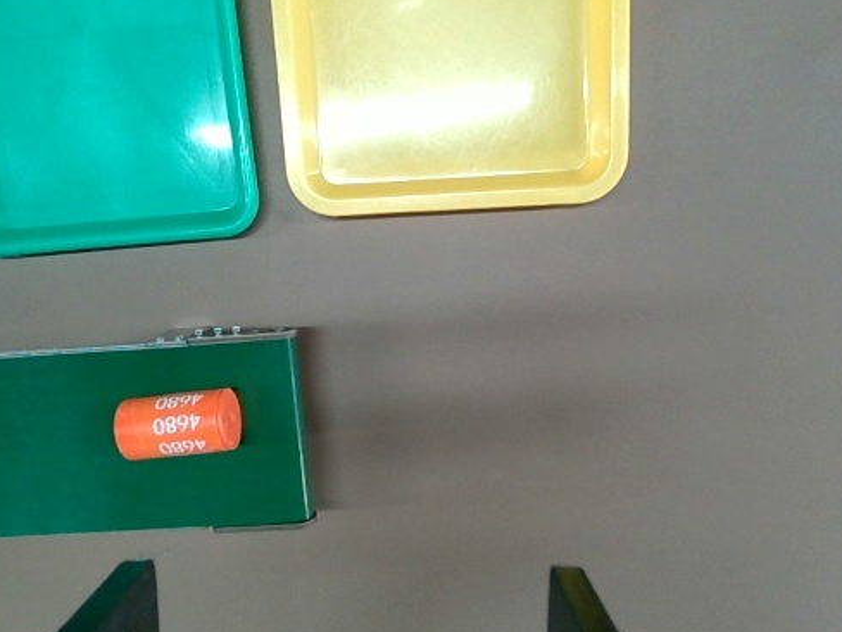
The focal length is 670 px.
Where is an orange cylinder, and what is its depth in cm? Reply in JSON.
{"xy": [194, 422], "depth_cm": 49.1}
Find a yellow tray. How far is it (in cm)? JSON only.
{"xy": [454, 52], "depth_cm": 52.5}
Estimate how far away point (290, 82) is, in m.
0.515
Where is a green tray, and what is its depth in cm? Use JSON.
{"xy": [78, 52], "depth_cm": 53.2}
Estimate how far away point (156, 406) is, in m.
0.498
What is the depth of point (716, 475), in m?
0.589
